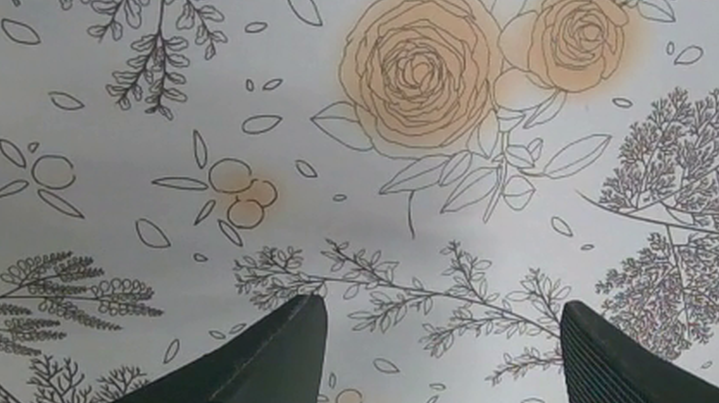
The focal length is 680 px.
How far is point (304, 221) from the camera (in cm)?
16.6
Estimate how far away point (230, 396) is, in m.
0.089
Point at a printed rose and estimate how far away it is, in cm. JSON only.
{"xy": [425, 61], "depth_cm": 16.0}
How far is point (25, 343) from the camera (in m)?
0.157
